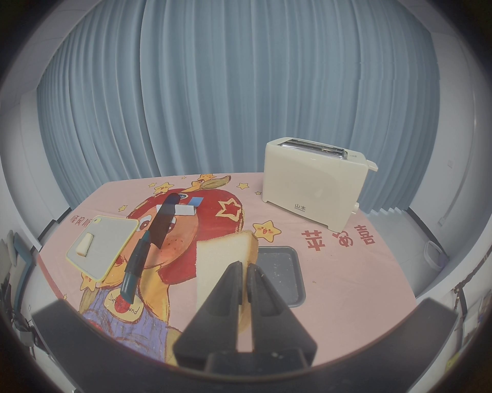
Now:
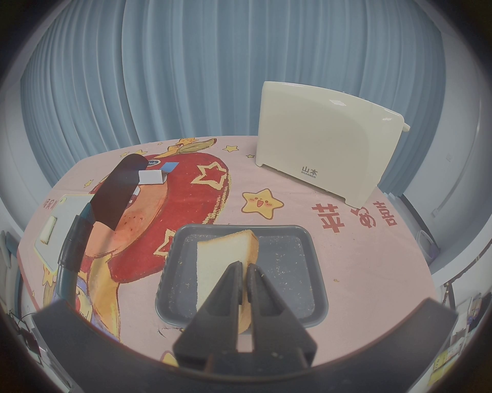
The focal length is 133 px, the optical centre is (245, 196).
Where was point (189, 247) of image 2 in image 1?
hidden
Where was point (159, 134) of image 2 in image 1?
[176, 162]
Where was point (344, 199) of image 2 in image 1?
[327, 226]
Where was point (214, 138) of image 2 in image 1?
[229, 175]
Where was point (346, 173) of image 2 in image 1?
[325, 208]
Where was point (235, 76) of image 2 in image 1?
[243, 113]
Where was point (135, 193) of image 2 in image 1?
[173, 222]
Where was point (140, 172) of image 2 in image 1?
[176, 206]
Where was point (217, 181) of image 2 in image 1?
[235, 215]
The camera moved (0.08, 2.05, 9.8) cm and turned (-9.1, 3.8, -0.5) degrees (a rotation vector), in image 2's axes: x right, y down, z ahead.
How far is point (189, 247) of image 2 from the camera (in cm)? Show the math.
Same point in image 1: hidden, so can't triangulate
Estimated depth ≈ 13.9 cm
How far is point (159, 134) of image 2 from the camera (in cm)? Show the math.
Same point in image 1: (176, 162)
Lens distortion: too large to triangulate
Estimated depth ≈ 83.2 cm
